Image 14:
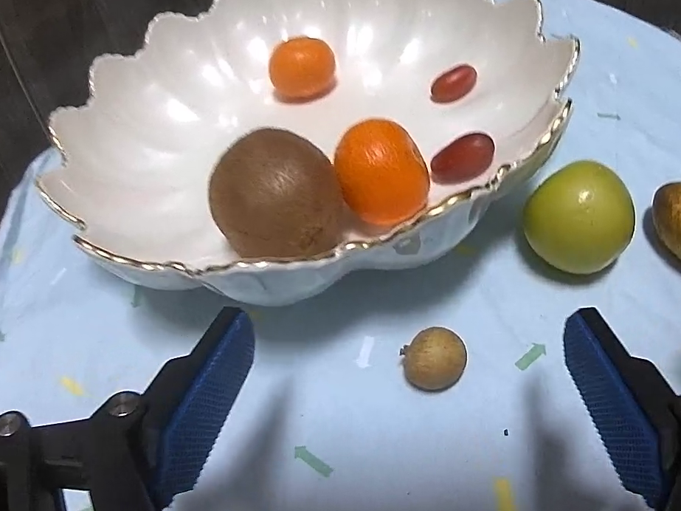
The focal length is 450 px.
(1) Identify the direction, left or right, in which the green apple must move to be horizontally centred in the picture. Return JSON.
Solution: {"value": "left"}
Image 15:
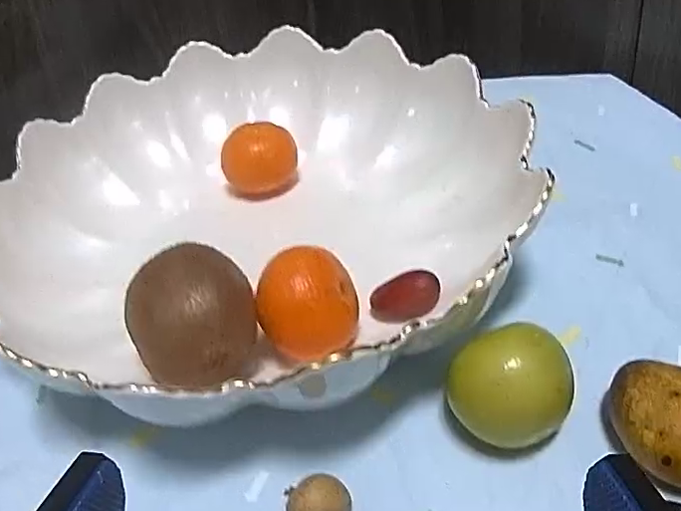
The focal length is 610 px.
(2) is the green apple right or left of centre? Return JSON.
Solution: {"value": "right"}
